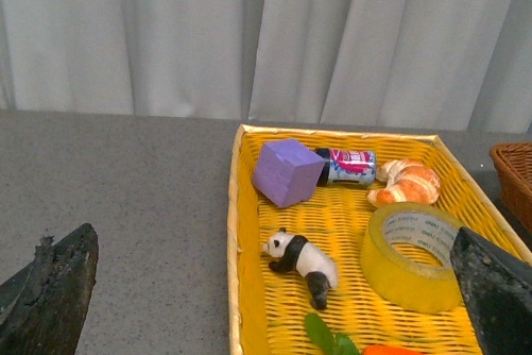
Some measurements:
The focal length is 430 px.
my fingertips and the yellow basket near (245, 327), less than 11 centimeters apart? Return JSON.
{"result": false}
